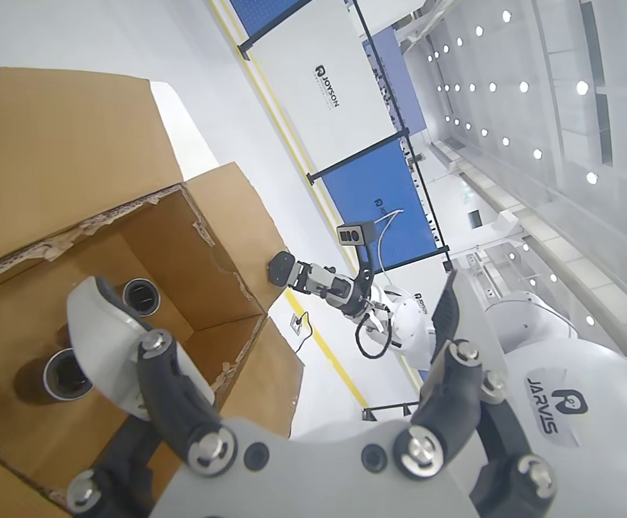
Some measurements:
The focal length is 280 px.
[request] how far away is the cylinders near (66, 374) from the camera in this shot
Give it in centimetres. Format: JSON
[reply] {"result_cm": 25.6}
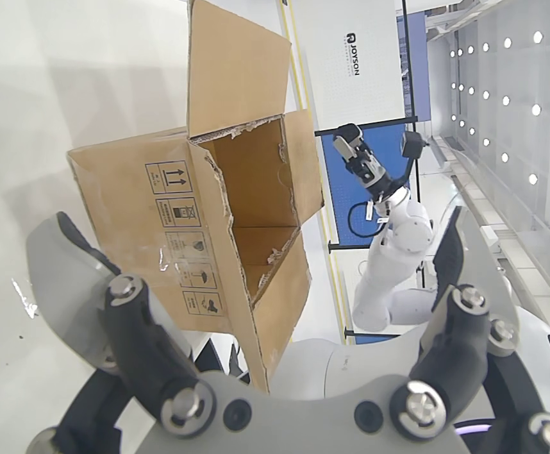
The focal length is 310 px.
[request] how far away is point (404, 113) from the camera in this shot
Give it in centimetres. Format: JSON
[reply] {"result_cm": 286.3}
